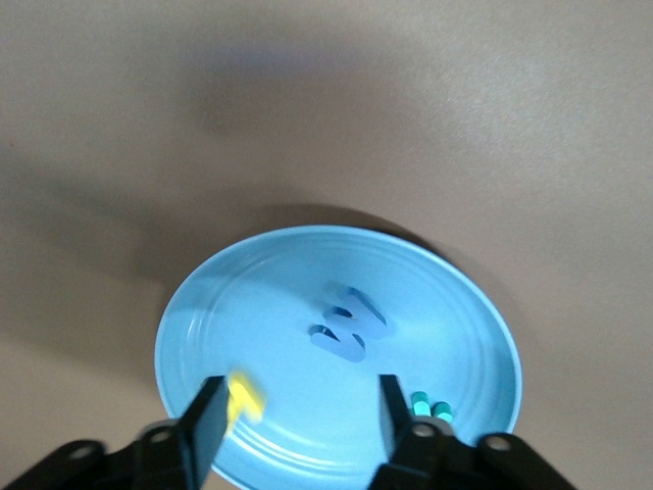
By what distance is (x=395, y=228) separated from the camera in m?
0.20

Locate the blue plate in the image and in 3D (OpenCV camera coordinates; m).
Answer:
(254,295), at (-0.041, 0.027, 0.217)

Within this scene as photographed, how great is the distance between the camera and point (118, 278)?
0.746 ft

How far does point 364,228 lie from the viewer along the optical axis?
200mm

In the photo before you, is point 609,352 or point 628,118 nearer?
point 628,118

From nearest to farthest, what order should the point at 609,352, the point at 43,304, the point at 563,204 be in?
the point at 563,204 < the point at 609,352 < the point at 43,304

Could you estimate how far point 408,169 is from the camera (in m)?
0.19

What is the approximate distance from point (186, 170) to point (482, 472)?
6.96 inches

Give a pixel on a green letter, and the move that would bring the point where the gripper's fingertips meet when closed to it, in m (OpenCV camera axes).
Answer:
(420, 406), offset (0.064, 0.033, 0.063)

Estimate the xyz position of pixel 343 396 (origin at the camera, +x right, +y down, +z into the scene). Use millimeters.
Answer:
(9, 90, 237)

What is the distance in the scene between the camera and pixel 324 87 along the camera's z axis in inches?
6.98

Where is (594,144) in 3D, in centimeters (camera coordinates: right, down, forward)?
(11.8, -4.5, 17.3)

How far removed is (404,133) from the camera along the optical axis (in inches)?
7.12

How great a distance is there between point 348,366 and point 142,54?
0.630ft

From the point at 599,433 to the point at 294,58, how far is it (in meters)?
0.27

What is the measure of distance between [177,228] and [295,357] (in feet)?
0.33

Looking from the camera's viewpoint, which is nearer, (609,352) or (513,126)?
(513,126)

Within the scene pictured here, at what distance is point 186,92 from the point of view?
18.4 centimetres

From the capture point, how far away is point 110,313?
23.8cm
